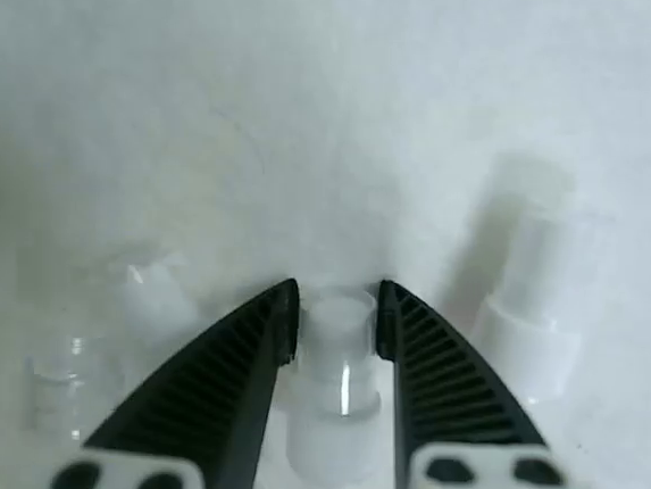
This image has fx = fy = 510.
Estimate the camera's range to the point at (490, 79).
109 mm.
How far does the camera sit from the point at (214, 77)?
110 mm.
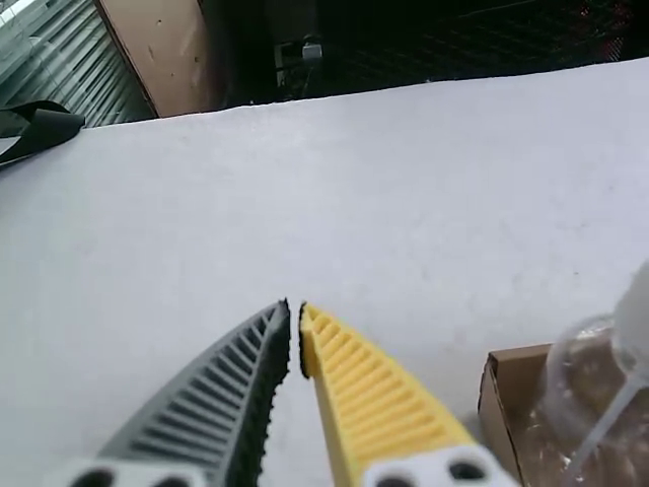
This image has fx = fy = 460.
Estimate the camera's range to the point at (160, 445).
85 mm.
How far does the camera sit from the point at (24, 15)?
879 mm.
